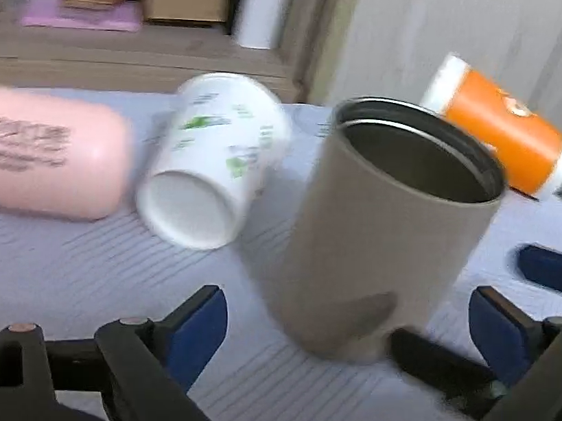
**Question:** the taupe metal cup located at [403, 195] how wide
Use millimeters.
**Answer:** Something like 69 mm.

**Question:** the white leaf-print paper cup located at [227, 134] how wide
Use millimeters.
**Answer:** Something like 57 mm.

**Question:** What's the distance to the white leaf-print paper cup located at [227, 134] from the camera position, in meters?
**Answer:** It's roughly 0.253 m from the lens.

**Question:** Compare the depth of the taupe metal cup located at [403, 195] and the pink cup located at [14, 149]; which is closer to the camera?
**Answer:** The taupe metal cup is closest.

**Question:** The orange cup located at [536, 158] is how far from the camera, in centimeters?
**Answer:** Depth: 40.4 cm.

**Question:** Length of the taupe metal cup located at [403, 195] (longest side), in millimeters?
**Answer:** Around 118 mm long.

